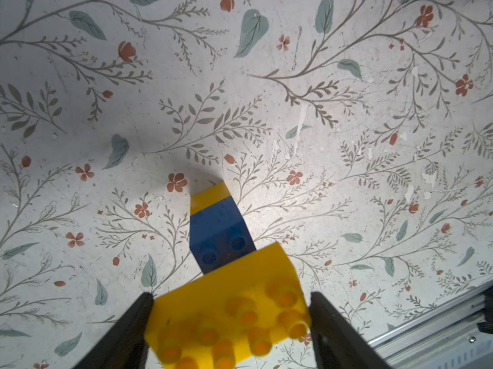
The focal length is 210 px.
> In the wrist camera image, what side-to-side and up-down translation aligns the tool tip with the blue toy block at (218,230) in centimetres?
Left: 0.5 centimetres / up: 1.6 centimetres.
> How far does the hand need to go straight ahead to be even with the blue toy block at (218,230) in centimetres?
Approx. 2.8 centimetres.
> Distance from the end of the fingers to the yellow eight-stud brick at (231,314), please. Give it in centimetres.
Approx. 1.4 centimetres.
